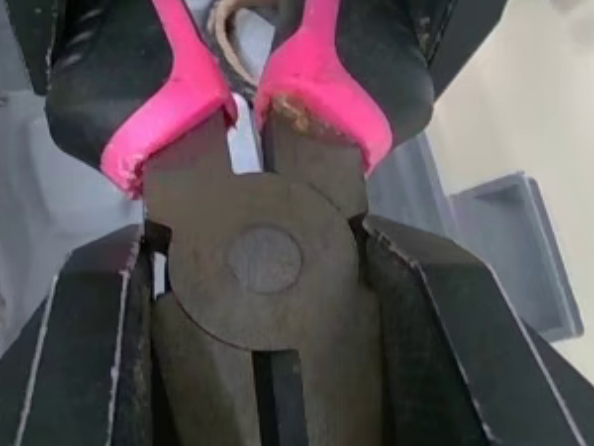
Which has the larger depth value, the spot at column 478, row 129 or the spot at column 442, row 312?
the spot at column 478, row 129
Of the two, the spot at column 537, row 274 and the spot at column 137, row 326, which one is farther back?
the spot at column 537, row 274
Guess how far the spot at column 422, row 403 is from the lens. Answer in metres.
about 0.074 meters
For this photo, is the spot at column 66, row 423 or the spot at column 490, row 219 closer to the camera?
the spot at column 66, row 423
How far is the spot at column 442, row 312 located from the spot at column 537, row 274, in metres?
about 0.122 meters
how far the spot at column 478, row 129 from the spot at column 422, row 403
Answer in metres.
about 0.167 meters
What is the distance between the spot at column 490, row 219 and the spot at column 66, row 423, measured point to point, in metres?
about 0.150 meters
